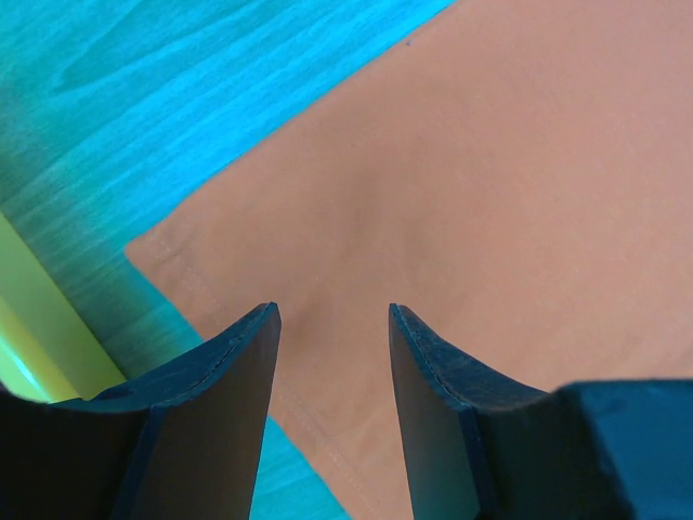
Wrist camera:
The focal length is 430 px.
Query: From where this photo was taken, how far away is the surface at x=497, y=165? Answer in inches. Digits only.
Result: 8.1
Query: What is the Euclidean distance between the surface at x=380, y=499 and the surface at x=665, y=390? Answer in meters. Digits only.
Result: 0.237
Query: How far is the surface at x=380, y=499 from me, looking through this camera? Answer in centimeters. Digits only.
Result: 23.6
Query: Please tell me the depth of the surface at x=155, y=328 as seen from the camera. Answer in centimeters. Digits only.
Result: 21.1
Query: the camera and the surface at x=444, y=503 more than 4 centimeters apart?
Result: Yes
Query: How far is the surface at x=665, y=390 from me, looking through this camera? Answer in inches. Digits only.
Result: 1.3
